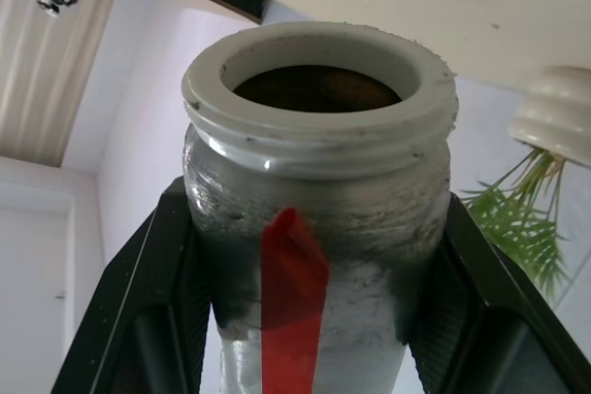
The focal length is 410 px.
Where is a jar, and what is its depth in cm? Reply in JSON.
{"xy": [364, 174], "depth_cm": 5.5}
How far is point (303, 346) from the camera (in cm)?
6.7
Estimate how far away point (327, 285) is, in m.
0.06
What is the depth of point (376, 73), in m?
0.07
